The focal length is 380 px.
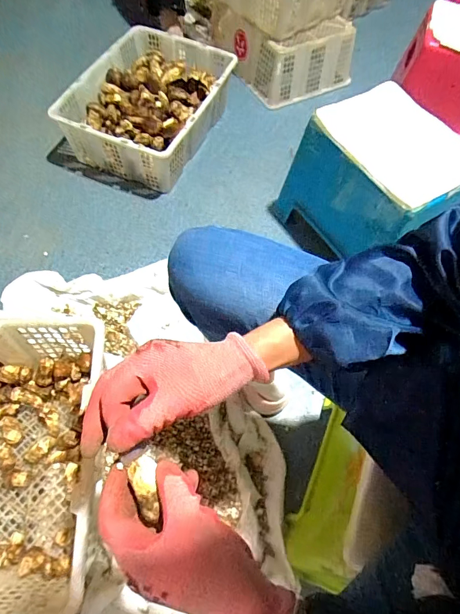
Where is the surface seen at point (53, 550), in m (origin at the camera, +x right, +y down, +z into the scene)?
(-0.252, 0.347, 0.543)

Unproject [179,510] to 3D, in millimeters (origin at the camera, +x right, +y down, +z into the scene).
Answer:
(-37, 148, 278)

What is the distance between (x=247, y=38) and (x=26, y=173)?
2.543 feet

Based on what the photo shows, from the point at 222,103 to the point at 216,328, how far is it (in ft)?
3.224

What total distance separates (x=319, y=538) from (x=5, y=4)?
171.1 centimetres

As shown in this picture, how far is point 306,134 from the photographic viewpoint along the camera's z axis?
83.2cm

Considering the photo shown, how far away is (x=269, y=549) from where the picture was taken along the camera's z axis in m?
0.682

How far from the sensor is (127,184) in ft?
3.484

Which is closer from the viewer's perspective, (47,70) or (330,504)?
(330,504)

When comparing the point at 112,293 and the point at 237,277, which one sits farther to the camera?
the point at 112,293

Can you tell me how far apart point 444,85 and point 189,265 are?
952mm

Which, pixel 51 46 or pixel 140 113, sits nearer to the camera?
pixel 140 113

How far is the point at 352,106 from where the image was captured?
84.2 cm

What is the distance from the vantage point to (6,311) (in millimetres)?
853

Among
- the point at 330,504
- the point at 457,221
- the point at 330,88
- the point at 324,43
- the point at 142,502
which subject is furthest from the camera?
the point at 330,88

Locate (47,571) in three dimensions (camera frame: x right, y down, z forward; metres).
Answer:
(-0.237, 0.343, 0.493)

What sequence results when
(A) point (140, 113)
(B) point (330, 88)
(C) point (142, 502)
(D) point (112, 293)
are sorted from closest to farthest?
(C) point (142, 502) → (D) point (112, 293) → (A) point (140, 113) → (B) point (330, 88)

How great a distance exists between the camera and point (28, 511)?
564mm

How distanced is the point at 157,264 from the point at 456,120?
3.071ft

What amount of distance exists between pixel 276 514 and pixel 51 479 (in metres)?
0.403

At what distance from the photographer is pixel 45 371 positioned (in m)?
0.599

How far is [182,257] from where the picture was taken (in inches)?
16.10

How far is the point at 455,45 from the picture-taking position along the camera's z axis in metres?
1.026
